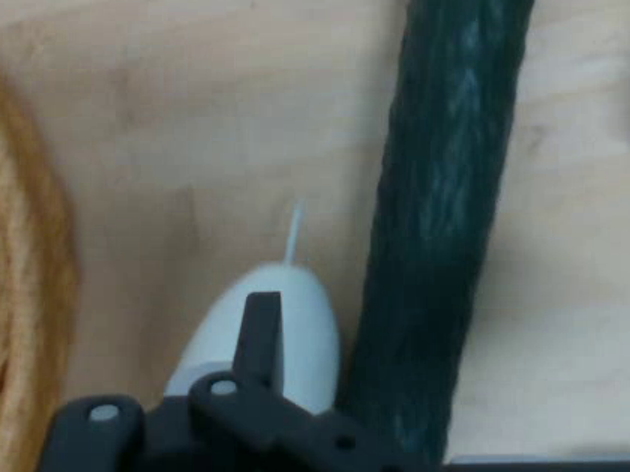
The white radish at pixel x=308, y=309 has a depth from the camera of 0.270m.
Looking through the camera, point x=360, y=270 is about 0.299m away.
Seen from the camera, the cucumber at pixel x=459, y=122 lies at a depth of 0.256m.
The camera sees point x=275, y=171 at a depth of 0.305m.
